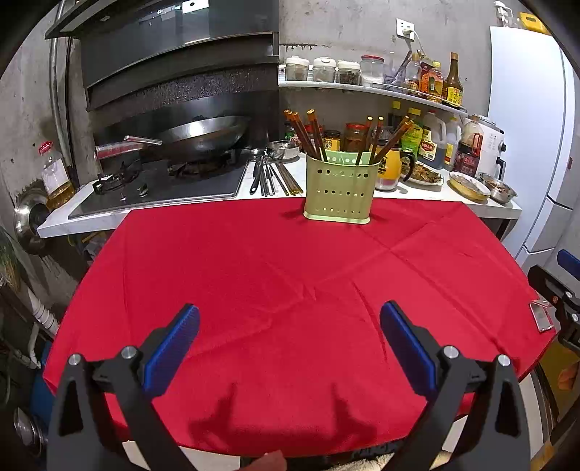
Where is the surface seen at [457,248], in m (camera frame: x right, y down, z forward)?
(0.359, 0.009, 0.379)

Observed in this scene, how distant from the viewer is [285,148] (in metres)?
0.73

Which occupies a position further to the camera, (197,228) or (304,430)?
(197,228)

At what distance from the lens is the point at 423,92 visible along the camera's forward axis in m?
0.60

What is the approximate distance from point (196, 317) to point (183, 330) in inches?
0.59

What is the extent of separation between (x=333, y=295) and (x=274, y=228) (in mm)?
184

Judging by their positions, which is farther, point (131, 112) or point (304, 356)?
point (131, 112)

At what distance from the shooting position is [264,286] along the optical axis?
1.063ft

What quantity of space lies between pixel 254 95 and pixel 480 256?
88.1cm

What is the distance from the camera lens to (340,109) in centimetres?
75.4

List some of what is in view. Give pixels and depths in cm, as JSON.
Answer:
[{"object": "red tablecloth", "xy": [290, 275], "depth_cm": 34.0}, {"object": "stove", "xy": [163, 184], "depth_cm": 61.1}, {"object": "white counter", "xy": [435, 194], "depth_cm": 57.8}]

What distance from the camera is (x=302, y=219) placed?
0.46 m

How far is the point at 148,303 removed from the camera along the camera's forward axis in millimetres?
289

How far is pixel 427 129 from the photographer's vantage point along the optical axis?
0.72 meters

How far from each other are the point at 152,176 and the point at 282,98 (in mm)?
568

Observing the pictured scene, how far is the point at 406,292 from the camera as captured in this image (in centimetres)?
30.7

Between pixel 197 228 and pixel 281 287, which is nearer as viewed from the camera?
pixel 281 287

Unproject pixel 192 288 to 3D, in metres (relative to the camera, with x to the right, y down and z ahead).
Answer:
(-0.149, 0.069, 0.317)
